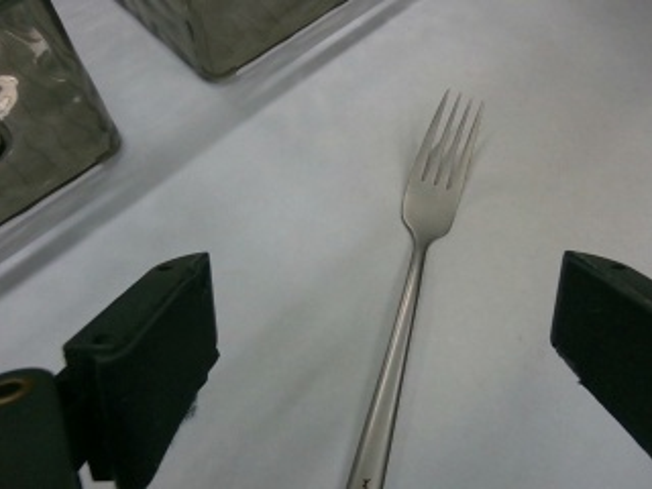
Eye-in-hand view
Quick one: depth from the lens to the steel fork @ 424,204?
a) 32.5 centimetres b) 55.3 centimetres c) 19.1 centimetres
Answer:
c
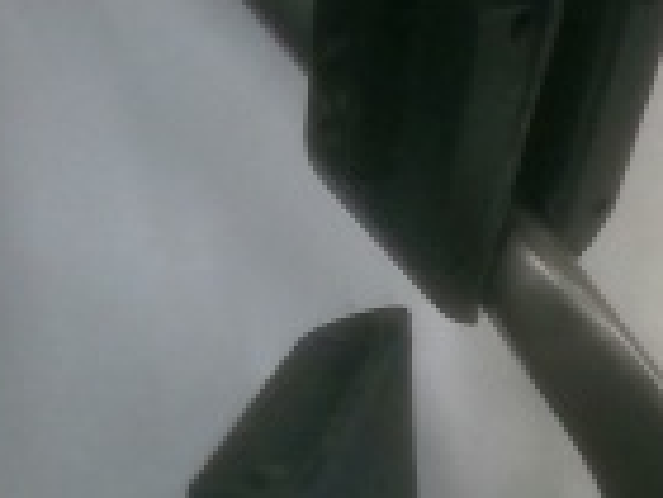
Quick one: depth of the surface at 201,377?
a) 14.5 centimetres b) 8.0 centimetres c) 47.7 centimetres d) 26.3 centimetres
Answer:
a
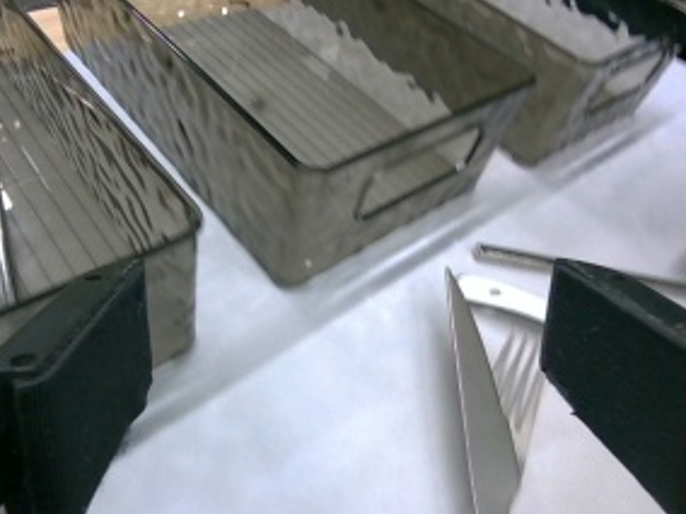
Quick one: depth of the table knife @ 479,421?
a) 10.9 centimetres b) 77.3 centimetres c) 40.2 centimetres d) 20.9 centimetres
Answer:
d
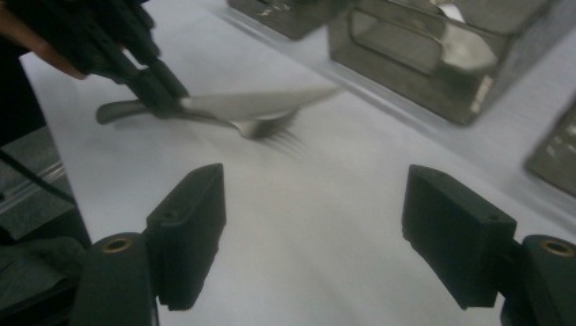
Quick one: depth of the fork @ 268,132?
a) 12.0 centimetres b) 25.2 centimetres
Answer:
b
